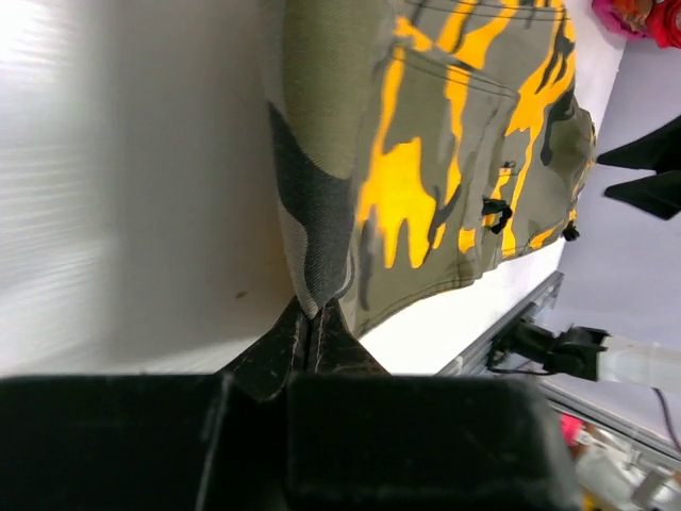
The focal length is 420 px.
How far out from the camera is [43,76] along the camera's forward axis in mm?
132

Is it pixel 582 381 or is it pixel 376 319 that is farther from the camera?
pixel 582 381

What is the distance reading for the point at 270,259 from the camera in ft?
0.778

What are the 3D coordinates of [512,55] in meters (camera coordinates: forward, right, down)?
(0.345, 0.150, -0.170)

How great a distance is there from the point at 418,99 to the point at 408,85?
16mm

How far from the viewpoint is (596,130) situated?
801 millimetres

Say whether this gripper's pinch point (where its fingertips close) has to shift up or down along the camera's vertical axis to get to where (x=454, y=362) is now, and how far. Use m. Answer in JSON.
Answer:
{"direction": "down", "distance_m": 0.124}

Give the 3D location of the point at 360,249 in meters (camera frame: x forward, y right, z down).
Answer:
(0.273, 0.018, -0.006)

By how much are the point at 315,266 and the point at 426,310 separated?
1.050 ft

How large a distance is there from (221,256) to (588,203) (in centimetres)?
91.1

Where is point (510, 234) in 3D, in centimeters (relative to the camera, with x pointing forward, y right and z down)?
(49.7, 21.2, -3.0)

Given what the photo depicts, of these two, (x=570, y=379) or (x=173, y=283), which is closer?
(x=173, y=283)

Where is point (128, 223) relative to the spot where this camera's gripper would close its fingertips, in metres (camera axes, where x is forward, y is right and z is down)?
(0.018, -0.077, -0.031)

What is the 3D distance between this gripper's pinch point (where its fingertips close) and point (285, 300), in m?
0.113

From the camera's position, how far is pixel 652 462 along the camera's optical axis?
0.906 meters

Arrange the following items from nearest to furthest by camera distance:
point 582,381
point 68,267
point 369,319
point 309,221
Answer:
point 309,221 → point 68,267 → point 369,319 → point 582,381

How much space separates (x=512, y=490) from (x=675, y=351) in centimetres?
78.3

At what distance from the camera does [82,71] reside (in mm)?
139

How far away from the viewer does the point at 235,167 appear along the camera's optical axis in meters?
0.198

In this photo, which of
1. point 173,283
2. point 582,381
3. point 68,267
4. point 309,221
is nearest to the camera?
point 309,221

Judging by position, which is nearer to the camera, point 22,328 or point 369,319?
point 22,328

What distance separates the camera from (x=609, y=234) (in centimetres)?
87.7

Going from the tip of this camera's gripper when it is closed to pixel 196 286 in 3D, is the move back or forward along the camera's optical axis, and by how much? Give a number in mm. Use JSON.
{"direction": "forward", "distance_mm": 53}

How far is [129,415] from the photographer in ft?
0.106

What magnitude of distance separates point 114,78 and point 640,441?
1.166m

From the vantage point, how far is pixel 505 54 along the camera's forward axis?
33.8cm

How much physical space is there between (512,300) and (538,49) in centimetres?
43.3
